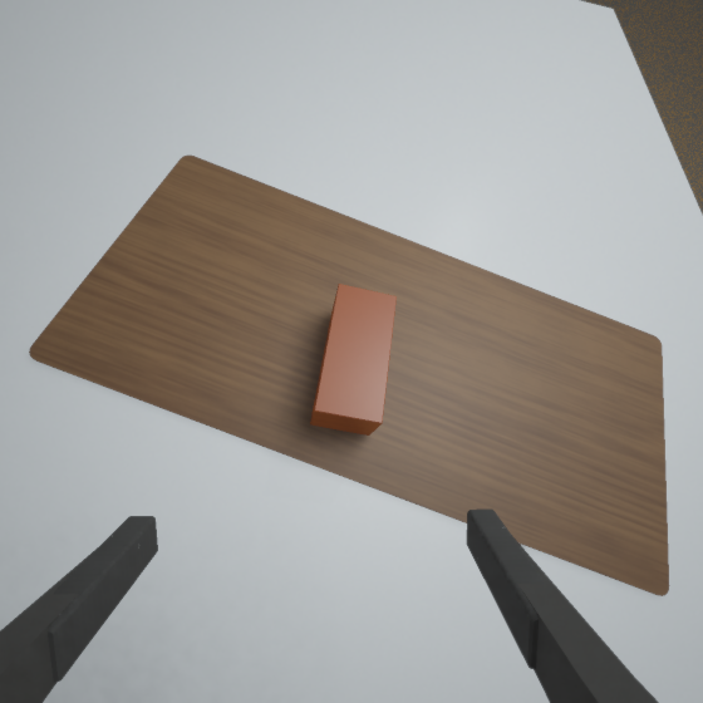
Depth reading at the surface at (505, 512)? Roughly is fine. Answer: 12 inches
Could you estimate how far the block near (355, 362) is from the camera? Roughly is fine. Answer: 11 inches
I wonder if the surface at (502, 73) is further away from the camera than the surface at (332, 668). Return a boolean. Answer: True
